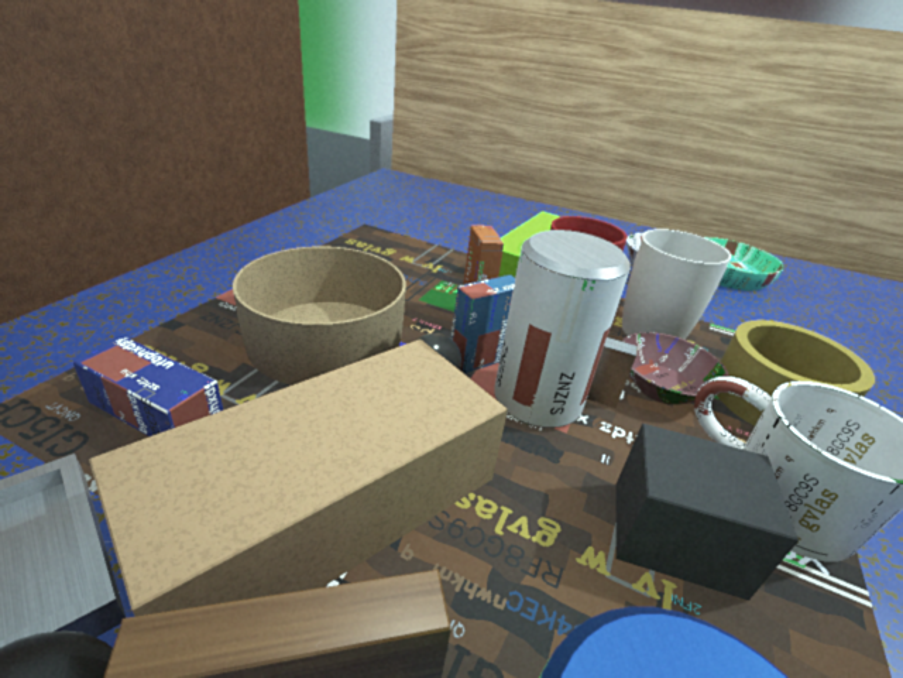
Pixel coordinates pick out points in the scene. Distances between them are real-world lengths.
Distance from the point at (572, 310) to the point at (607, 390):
0.10 m
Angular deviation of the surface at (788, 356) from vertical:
0°
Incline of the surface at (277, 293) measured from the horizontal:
87°
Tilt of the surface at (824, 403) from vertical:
2°
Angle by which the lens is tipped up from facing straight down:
57°
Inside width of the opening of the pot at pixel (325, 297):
0.12 m
